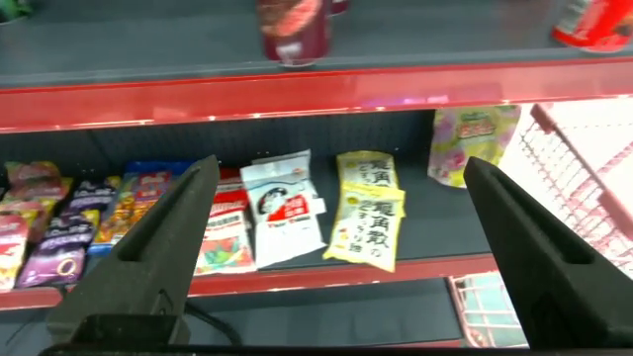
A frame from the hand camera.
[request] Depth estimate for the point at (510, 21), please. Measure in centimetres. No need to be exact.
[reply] about 36 centimetres
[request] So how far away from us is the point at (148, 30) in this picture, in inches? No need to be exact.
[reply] about 15 inches
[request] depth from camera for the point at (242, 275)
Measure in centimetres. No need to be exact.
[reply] about 62 centimetres
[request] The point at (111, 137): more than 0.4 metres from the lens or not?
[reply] yes
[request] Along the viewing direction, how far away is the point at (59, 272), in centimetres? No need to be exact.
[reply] about 61 centimetres
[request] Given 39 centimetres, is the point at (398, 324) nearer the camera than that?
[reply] no
